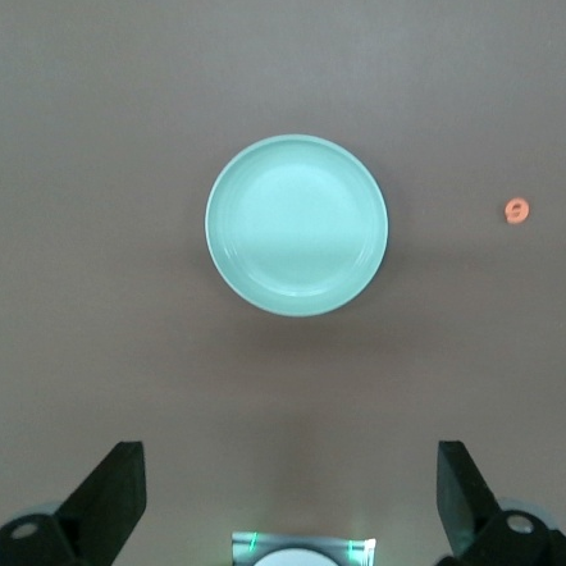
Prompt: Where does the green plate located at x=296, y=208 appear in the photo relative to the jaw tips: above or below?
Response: above

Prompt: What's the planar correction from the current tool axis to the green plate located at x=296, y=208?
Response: left by 21 mm, up by 90 mm

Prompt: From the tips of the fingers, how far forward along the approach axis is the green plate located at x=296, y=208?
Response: 394 mm

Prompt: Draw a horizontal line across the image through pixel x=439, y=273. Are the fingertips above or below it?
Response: below

